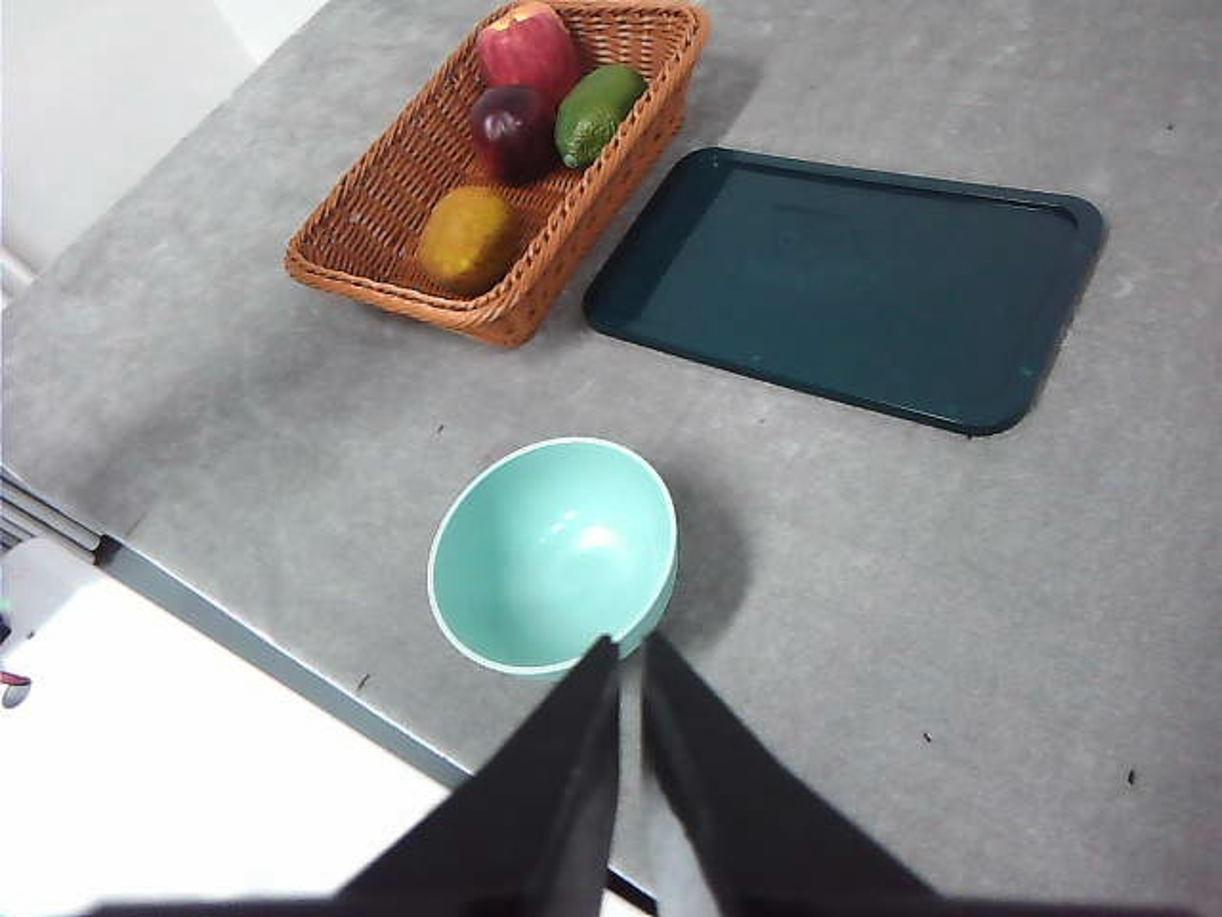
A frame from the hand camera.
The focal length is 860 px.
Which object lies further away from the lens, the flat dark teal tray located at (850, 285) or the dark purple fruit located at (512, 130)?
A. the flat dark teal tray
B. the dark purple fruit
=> B.
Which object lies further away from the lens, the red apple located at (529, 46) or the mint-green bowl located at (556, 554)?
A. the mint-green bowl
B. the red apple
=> B.
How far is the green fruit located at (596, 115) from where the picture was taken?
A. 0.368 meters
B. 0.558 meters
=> B.
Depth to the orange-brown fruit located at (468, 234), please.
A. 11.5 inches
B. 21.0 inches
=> B.
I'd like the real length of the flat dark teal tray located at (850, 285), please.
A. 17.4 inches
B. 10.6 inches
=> B.
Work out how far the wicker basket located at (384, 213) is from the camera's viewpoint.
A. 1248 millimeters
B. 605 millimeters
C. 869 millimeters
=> B.
